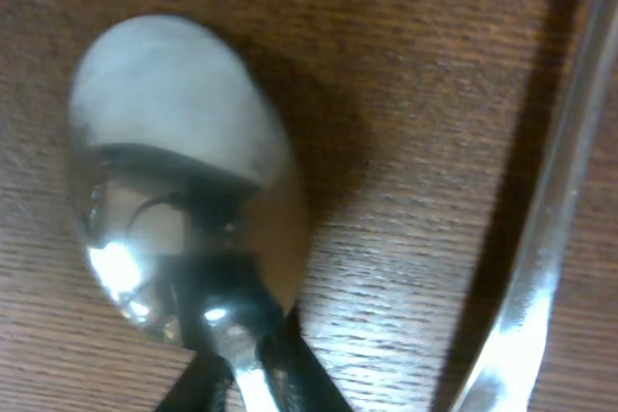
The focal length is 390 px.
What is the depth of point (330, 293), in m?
0.094
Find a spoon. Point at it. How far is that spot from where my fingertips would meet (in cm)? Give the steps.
Where the fingertips would meet: at (252, 353), depth ≈ 9.5 cm
Spoon: at (189, 197), depth ≈ 7.0 cm
Ahead = object depth − fingertip depth = 7.0 − 9.5 = -2.5 cm
Right of the fingertips ≈ -1.1 cm
Down from the fingertips ≈ -3.7 cm
Distance = √(ahead² + right² + down²) = √((-2.5)² + (-1.1)² + (-3.7)²) = 4.6 cm
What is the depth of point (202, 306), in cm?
7.4
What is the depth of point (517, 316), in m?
0.093
